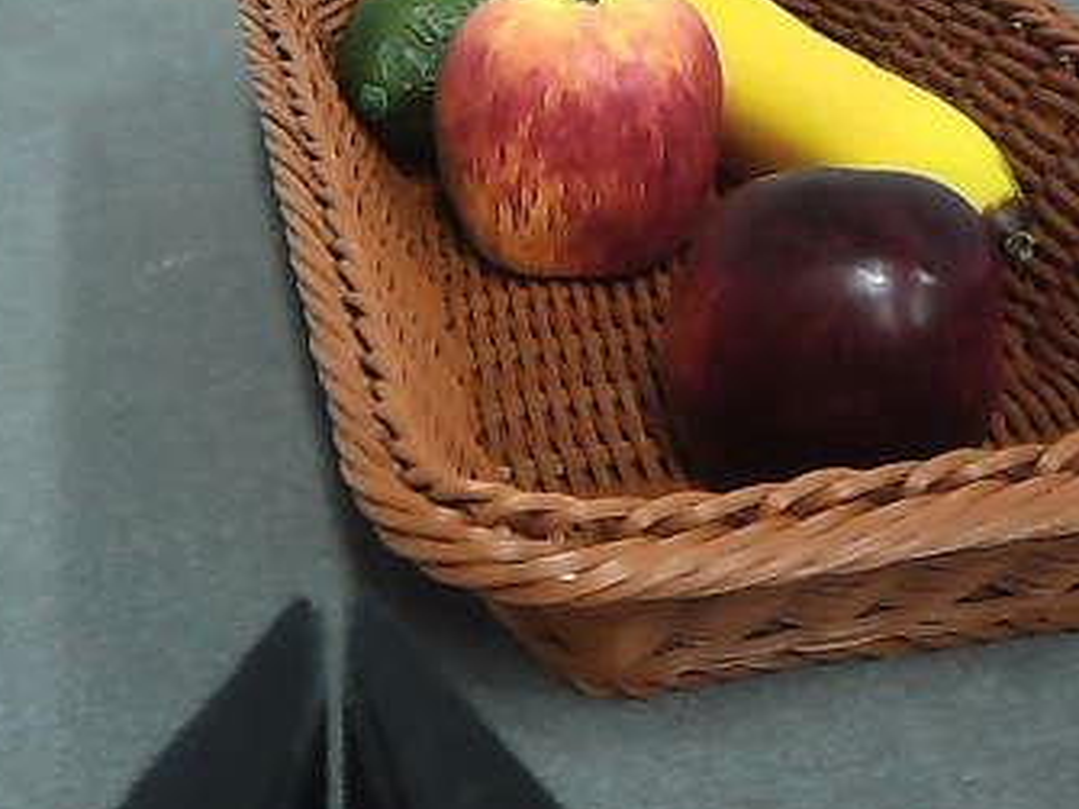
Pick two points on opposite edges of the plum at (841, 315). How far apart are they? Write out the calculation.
Real size ~ 6.3 cm
Opposite edges: (662, 343), (1006, 291)
Size in pixels = sqrt((1006 - 662)**2 + (343 - 291)**2) = 348 px
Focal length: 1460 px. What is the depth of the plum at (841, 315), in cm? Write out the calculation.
Distance from the camera = focal length * real size / size in pixels = 1460 * 6.3 / 348 = 26.4 cm
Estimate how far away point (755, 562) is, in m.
0.210
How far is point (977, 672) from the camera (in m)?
0.266
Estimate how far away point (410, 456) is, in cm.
22.7
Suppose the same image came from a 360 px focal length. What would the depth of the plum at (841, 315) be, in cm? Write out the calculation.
Distance from the camera = focal length * real size / size in pixels = 360 * 6.3 / 348 = 6.5 cm
